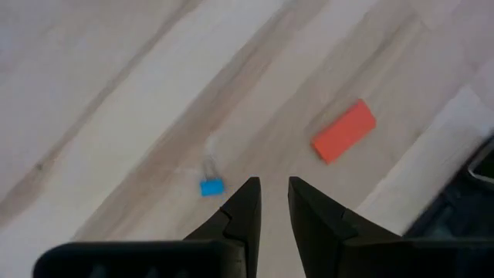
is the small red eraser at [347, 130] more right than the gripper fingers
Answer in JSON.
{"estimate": true}

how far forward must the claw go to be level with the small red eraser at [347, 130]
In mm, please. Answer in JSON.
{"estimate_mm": 68}

